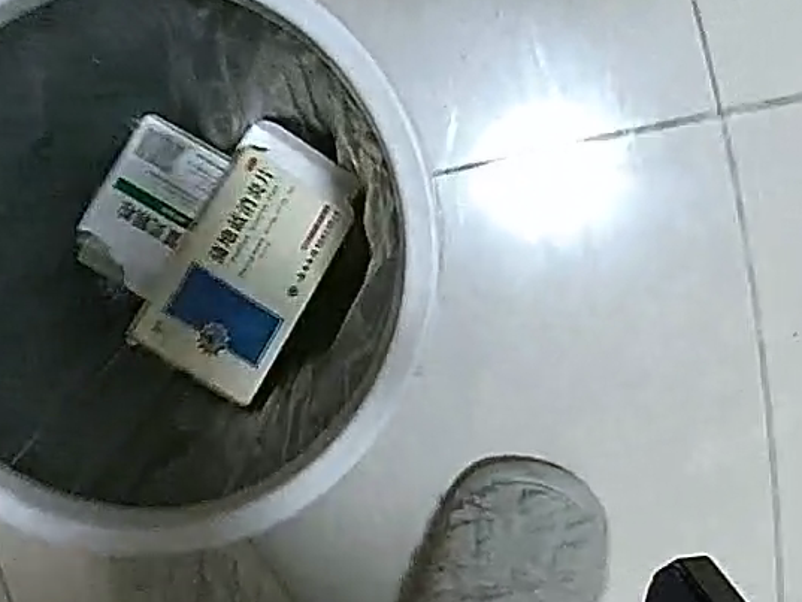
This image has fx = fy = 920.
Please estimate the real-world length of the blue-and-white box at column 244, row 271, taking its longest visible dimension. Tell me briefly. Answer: I'd say 126 millimeters.
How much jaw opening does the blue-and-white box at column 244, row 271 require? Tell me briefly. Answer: Something like 70 millimeters.
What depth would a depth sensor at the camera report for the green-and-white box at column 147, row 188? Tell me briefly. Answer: 455 millimeters.
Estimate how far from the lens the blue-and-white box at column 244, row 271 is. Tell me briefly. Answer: It's roughly 441 millimeters from the lens.
